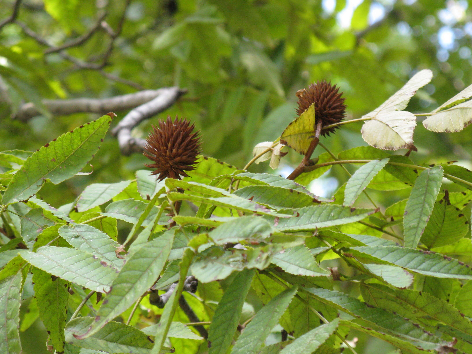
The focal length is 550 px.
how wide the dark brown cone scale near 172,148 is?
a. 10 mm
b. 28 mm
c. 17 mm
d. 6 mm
b. 28 mm
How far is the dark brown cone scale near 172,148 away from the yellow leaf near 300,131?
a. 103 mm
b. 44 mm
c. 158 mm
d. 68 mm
d. 68 mm
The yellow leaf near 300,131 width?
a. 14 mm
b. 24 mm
a. 14 mm
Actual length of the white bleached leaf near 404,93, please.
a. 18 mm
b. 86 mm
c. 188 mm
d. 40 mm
d. 40 mm
